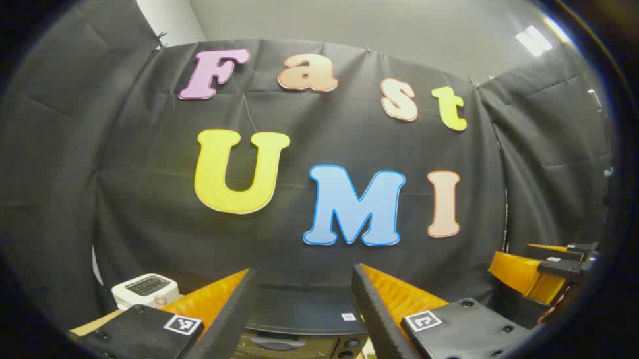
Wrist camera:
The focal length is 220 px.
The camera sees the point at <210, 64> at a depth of 74.4 cm.
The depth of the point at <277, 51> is 78.4 cm.
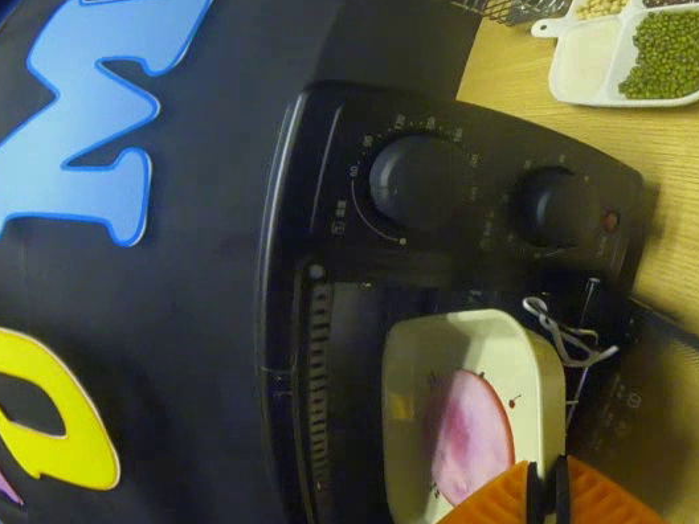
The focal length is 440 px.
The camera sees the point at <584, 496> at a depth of 9.0 cm.
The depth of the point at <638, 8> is 18.3 cm.
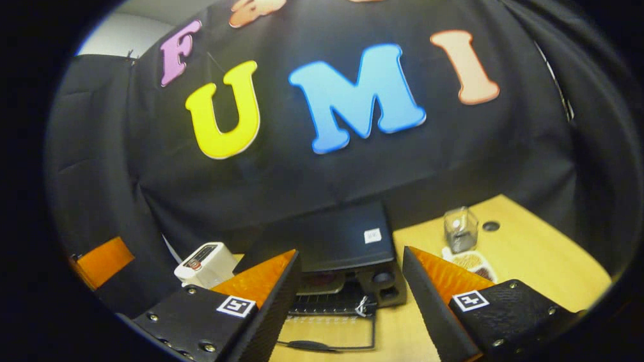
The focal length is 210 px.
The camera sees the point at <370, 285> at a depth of 31.5 cm.
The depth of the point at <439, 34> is 38.3 cm.
